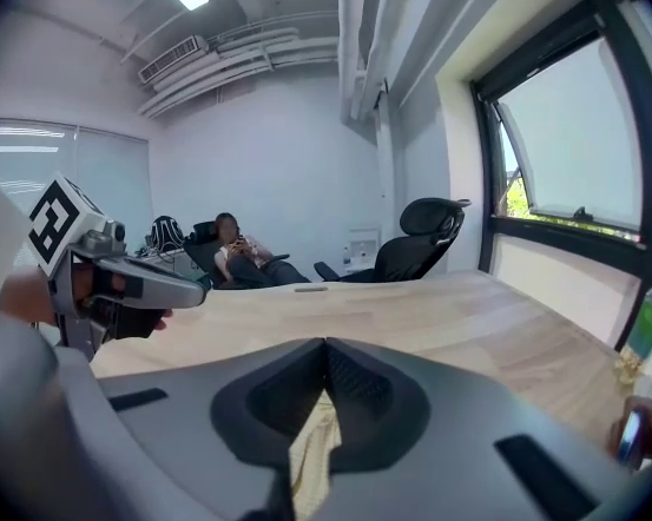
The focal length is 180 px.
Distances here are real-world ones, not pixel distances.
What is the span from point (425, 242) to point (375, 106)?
150.2 centimetres

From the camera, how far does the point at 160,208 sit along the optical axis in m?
2.026

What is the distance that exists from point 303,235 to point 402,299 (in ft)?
5.368

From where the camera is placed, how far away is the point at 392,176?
139.3 centimetres

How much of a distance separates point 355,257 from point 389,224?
17.95 inches

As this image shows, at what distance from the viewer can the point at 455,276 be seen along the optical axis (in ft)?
1.924

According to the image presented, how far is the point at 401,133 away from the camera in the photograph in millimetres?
1350

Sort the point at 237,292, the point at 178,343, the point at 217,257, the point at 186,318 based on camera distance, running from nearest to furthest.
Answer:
the point at 178,343 < the point at 186,318 < the point at 237,292 < the point at 217,257

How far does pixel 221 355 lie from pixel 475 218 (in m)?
1.318

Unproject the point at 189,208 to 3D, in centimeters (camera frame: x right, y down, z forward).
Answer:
(-187.5, -69.9, 200.7)

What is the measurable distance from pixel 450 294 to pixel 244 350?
0.579 m

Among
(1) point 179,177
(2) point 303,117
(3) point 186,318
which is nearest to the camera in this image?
(3) point 186,318

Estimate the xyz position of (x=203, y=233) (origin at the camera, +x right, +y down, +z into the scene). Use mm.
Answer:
(-1048, -217, 1326)

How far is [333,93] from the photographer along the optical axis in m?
1.562

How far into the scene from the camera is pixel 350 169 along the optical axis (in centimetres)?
179.4

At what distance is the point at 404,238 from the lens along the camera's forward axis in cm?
59.2

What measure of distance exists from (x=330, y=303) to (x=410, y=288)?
0.898ft

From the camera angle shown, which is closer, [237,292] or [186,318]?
[186,318]

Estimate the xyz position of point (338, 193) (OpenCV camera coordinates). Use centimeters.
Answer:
(14.4, -73.3, 187.0)

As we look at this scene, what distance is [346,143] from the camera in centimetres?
172.3

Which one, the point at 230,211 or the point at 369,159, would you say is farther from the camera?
the point at 230,211

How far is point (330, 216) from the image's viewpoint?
193.4 cm

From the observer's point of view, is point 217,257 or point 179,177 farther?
point 179,177
